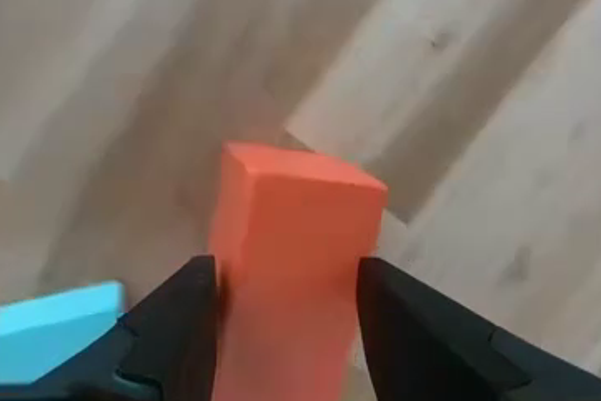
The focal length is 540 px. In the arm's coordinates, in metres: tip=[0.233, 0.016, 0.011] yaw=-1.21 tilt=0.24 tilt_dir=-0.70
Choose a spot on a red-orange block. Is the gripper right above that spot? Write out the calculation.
Red-orange block: pixel (288, 287)
Spot straight below the gripper: (301, 285)
Offset right in the image ≈ -0.004 m
Offset up in the image ≈ 0.001 m
Image right, in the arm's axes = (cos(yaw), sin(yaw)) = (cos(-1.21), sin(-1.21)) = (0.353, -0.936)
Image up, in the arm's axes = (-sin(yaw), cos(yaw)) = (0.936, 0.353)
Move = offset right * image right + offset up * image up = -0.004 * (0.353, -0.936) + 0.001 * (0.936, 0.353) = (0.000, 0.004) m
Target = tip + move = (0.233, 0.016) + (0.000, 0.004) = (0.233, 0.020) m
Distance to move = sqrt(0.000^2 + 0.004^2) = 0.004 m
Lined up (within 0.02 m)? 0.004 < 0.02, so yes
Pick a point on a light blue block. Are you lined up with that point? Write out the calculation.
Light blue block: pixel (54, 328)
Spot straight below the gripper: (301, 285)
Offset right in the image ≈ -0.052 m
Offset up in the image ≈ -0.013 m
Image right, in the arm's axes = (cos(yaw), sin(yaw)) = (cos(-1.21), sin(-1.21)) = (0.353, -0.936)
Image up, in the arm's axes = (-sin(yaw), cos(yaw)) = (0.936, 0.353)
Move = offset right * image right + offset up * image up = -0.052 * (0.353, -0.936) + (-0.013) * (0.936, 0.353) = (-0.031, 0.044) m
Target = tip + move = (0.233, 0.016) + (-0.031, 0.044) = (0.202, 0.060) m
Distance to move = sqrt((-0.031)^2 + 0.044^2) = 0.054 m
Lined up (within 0.02 m)? 0.054 >= 0.02, so no
